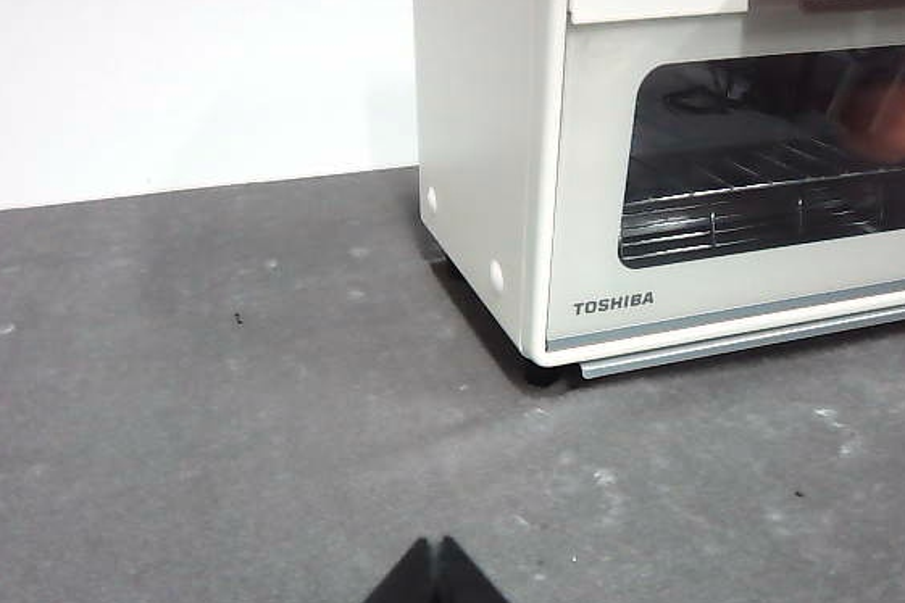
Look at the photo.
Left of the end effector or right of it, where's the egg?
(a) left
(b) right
b
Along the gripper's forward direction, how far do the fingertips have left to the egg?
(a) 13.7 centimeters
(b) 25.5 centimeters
b
